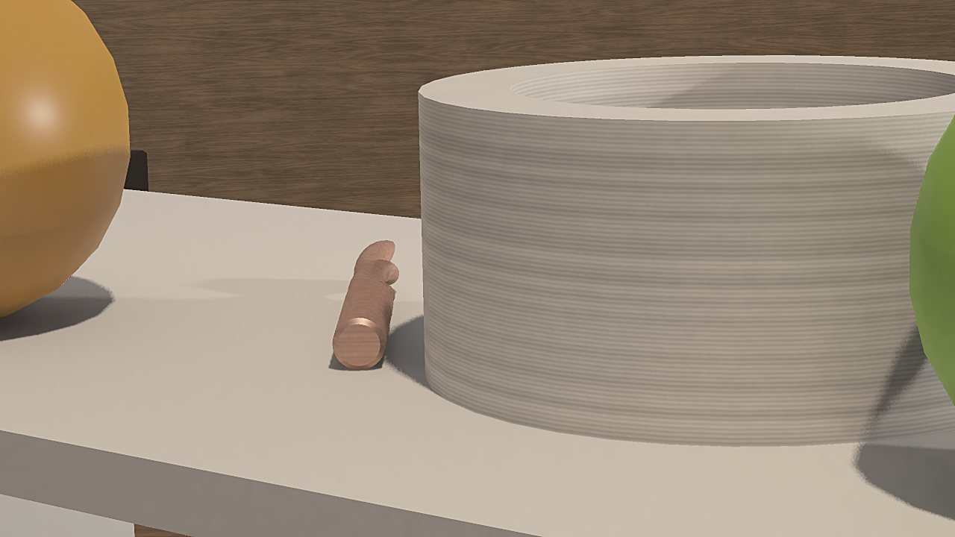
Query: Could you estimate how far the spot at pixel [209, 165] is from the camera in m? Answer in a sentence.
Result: By my estimate, the spot at pixel [209, 165] is 3.938 metres from the camera.
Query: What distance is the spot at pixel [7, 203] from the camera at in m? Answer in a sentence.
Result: The camera is separated from the spot at pixel [7, 203] by 0.406 metres.
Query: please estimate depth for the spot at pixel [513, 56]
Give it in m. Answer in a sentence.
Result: The camera depth at the spot at pixel [513, 56] is 3.963 metres.
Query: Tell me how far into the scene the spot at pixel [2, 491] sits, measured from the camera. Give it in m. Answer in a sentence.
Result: The distance between the lens and the spot at pixel [2, 491] is 0.359 metres.
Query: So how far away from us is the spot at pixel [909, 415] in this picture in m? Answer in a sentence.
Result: Measured from the camera, the spot at pixel [909, 415] is 0.341 metres away.
